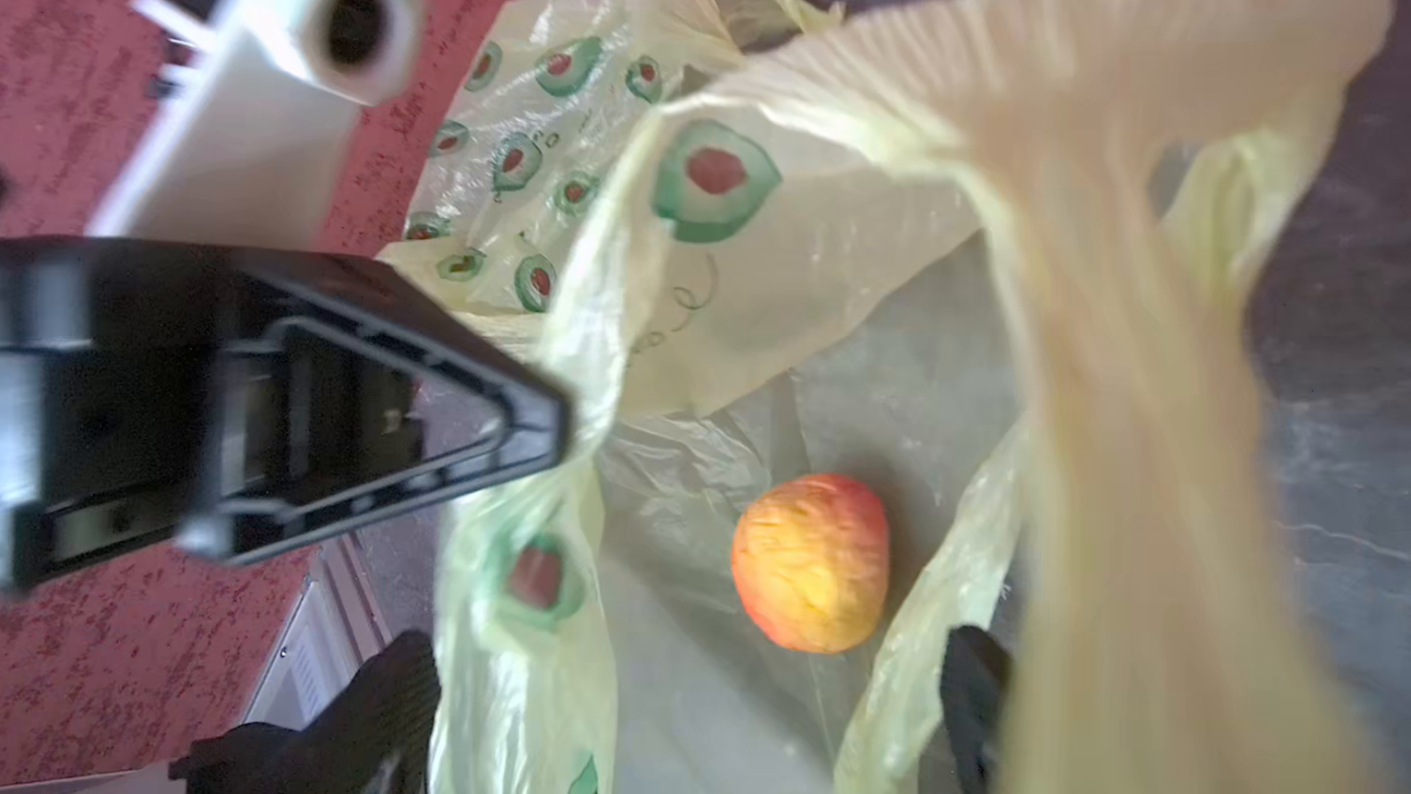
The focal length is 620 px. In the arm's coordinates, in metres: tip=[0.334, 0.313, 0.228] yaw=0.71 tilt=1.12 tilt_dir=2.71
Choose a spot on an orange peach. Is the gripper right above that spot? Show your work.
Orange peach: pixel (814, 538)
Going straight down, the gripper lands at: (1045, 679)
Offset right in the picture: about -0.062 m
Offset up in the picture: about 0.048 m
Picture right, in the arm's axes = (cos(yaw), sin(yaw)) = (cos(0.71), sin(0.71)) = (0.758, 0.652)
Picture up, in the arm's axes = (-sin(yaw), cos(yaw)) = (-0.652, 0.758)
Move = offset right * picture right + offset up * picture up = -0.062 * (0.758, 0.652) + 0.048 * (-0.652, 0.758) = (-0.078, -0.004) m
Target = tip + move = (0.334, 0.313) + (-0.078, -0.004) = (0.256, 0.309) m
Length of the move = sqrt((-0.078)^2 + (-0.004)^2) = 0.078 m
Lined up (within 0.02 m)? 0.078 >= 0.02, so no
